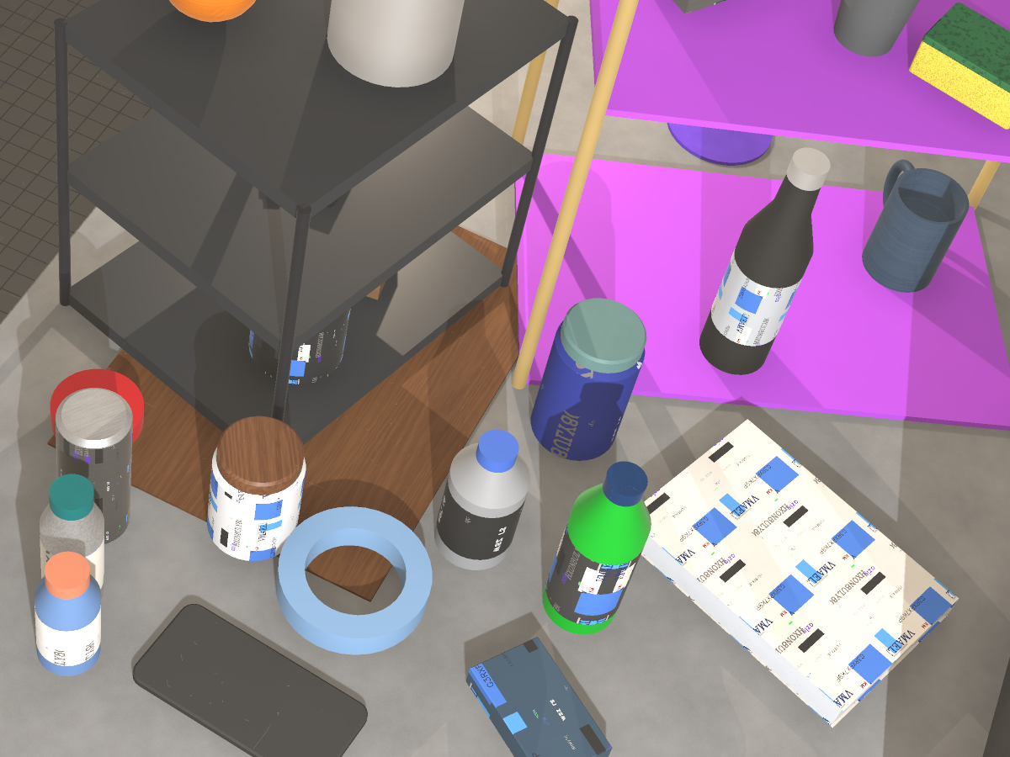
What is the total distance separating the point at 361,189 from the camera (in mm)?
1462

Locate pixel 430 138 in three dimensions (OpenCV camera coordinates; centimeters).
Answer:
(-6.0, -19.2, 151.0)

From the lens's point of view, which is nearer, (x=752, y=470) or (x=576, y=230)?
(x=752, y=470)

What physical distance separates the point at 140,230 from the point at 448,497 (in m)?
0.303

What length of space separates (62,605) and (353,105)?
39.6cm

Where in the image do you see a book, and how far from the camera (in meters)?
(791, 571), 1.474 meters

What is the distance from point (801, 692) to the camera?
56.48 inches

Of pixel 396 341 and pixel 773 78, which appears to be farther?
pixel 396 341

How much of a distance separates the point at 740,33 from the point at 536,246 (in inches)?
13.07

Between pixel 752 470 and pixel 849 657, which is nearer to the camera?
pixel 849 657

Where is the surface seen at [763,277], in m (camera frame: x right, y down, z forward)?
(0.208, -0.082, 1.521)

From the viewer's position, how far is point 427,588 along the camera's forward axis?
140.9cm

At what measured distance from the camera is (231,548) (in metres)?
1.411

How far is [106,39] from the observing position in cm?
131.0

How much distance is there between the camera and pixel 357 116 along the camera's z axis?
1.305 metres

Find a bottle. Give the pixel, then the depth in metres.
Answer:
[598,552], 1.351 metres

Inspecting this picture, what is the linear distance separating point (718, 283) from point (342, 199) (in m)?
0.392

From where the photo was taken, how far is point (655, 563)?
4.882 ft

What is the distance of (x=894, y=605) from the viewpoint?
1471 mm
